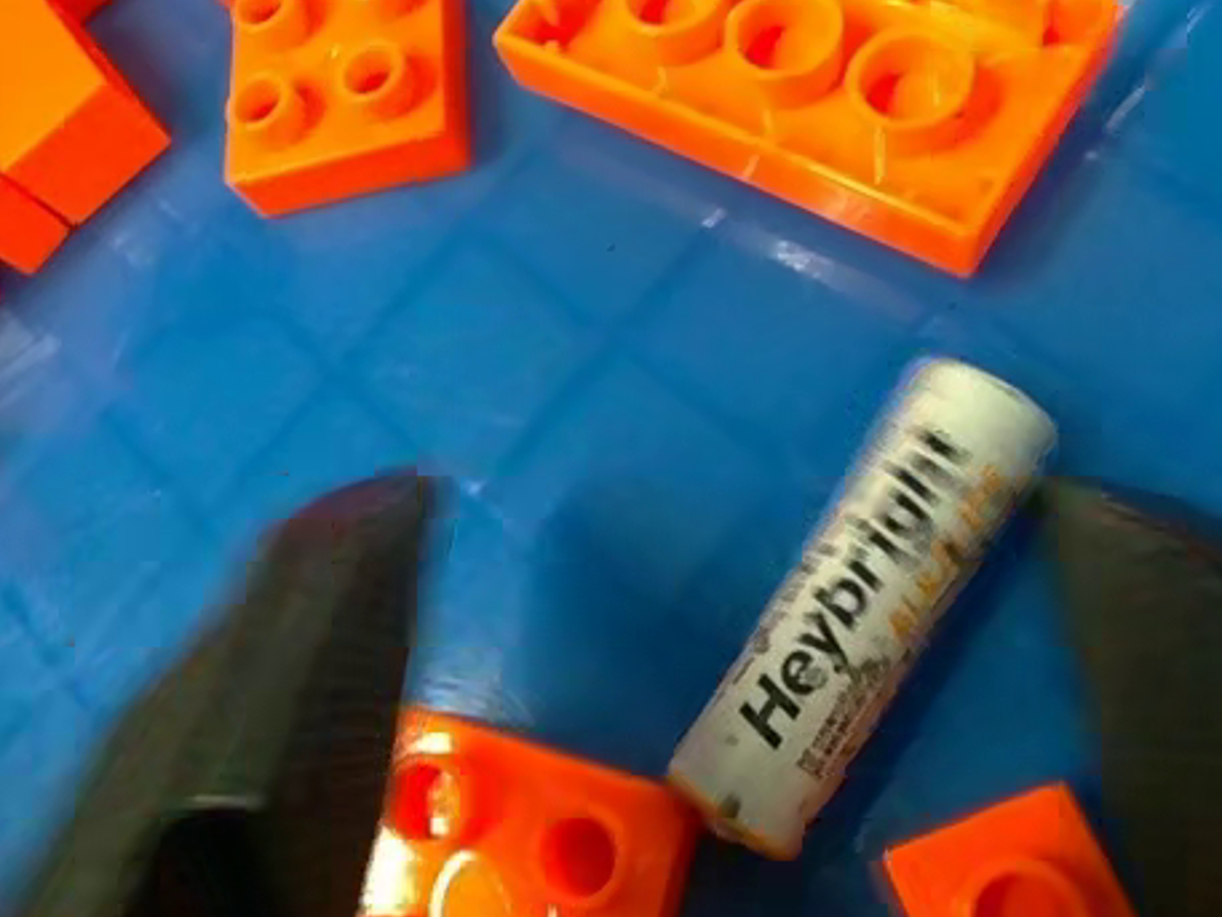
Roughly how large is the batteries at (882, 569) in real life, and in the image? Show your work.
True span ≈ 5.0 cm
Edge pixels: (720, 835), (999, 379)
Span in the image = √((999 - 720)² + (835 - 379)²) = 535 px
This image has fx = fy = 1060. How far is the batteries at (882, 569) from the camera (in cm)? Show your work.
Distance = focal length × true span / span in the image = 1060 × 5.0 / 535 = 9.9 cm
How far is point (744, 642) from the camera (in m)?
0.108
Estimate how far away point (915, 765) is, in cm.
9.9
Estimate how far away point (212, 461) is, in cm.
13.3
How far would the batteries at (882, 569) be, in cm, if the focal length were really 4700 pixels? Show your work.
Distance = focal length × true span / span in the image = 4700 × 5.0 / 535 = 43.9 cm
